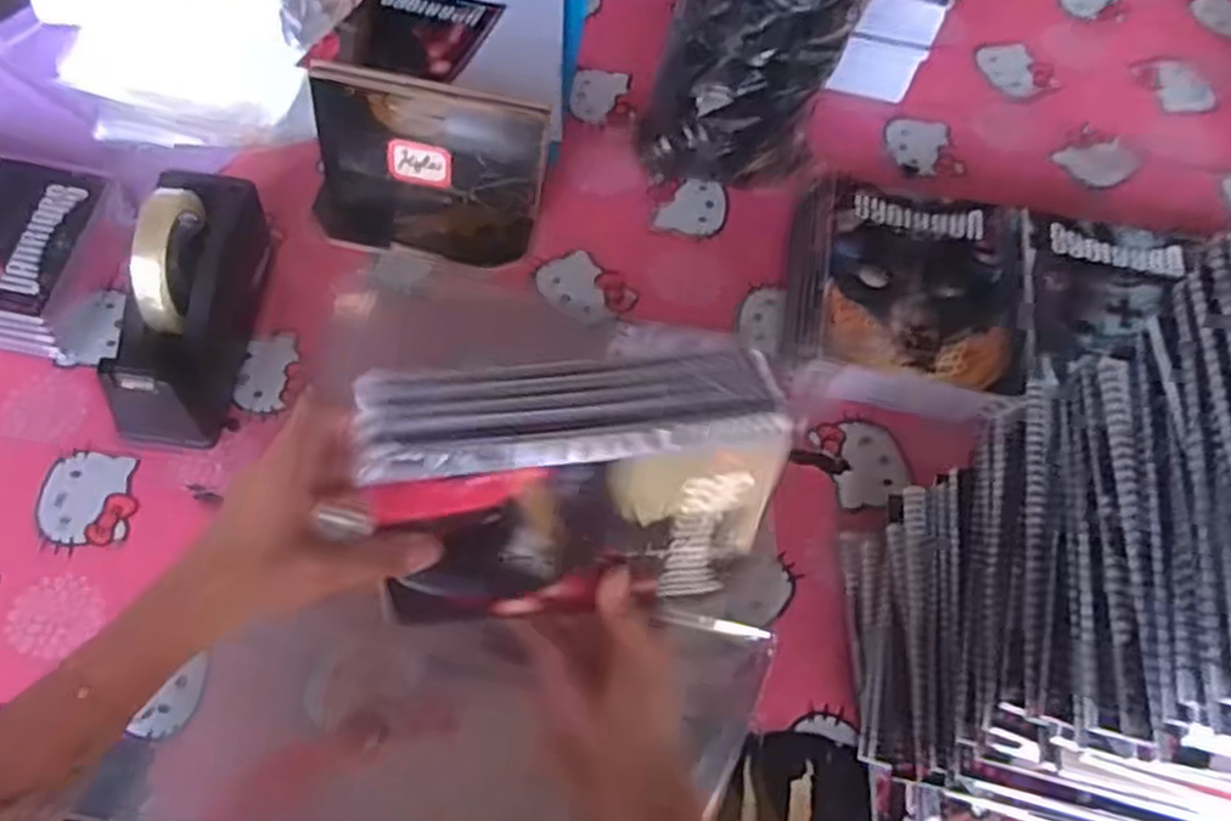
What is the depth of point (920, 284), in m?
0.695
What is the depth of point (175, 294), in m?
0.622
